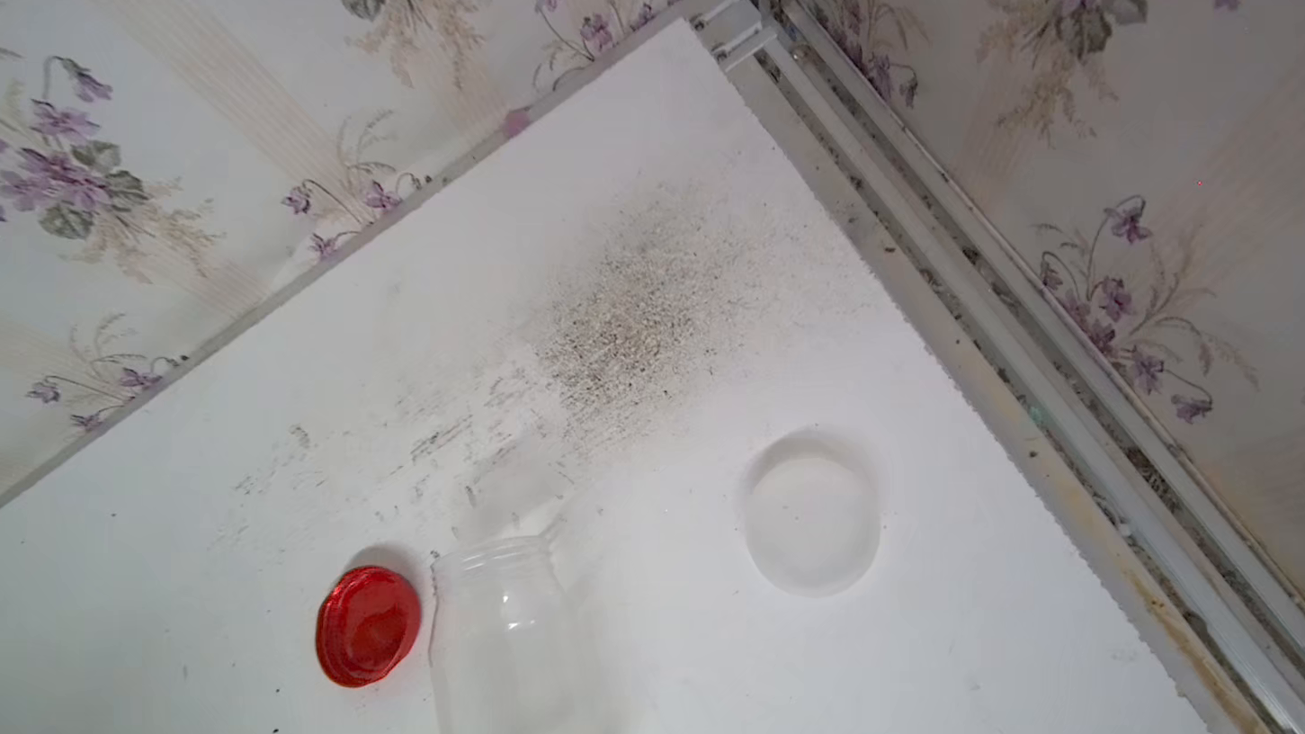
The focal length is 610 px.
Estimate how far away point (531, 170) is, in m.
0.409
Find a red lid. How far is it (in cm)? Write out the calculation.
Position in the image: (370, 613)
Endpoints: (326, 597), (403, 656)
Span in pixels = √((403 − 326)² + (656 − 597)²) = 97 px
Actual span ≈ 6.0 cm
Distance = focal length × actual span / span in pixels = 610 × 6.0 / 97 = 37.7 cm
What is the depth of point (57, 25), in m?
0.302
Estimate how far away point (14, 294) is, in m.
0.385
